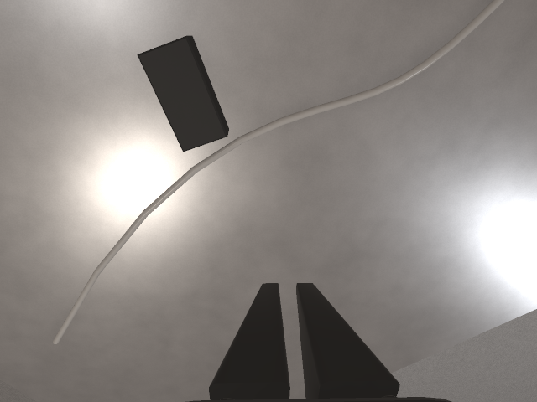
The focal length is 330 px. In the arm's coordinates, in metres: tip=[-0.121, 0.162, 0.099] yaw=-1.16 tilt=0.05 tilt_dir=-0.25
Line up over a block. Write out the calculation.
Block: pixel (185, 92)
Going straight down, the gripper lands at: (268, 161)
Offset right in the image ≈ -0.052 m
Offset up in the image ≈ 0.053 m
Image right, in the arm's axes = (cos(yaw), sin(yaw)) = (cos(-1.16), sin(-1.16)) = (0.399, -0.917)
Image up, in the arm's axes = (-sin(yaw), cos(yaw)) = (0.917, 0.399)
Move = offset right · image right + offset up · image up = -0.052 · (0.399, -0.917) + 0.053 · (0.917, 0.399) = (0.028, 0.069) m
New position = tip + move = (-0.121, 0.162) + (0.028, 0.069) = (-0.093, 0.231) m
Length of the move = √(0.028² + 0.069²) = 0.074 m
Lined up before moving (within 0.02 m)? 0.074 ≥ 0.02, so no
